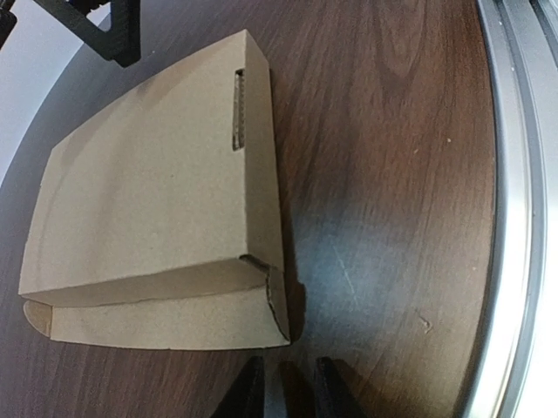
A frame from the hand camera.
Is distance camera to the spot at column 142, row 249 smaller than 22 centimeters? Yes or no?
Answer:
yes
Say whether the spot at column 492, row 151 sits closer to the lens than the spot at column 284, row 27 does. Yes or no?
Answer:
yes
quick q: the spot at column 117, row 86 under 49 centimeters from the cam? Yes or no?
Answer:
yes
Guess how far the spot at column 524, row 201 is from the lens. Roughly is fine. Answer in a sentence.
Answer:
Its depth is about 9 centimeters.
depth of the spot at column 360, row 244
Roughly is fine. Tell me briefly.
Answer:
Maybe 11 centimeters.
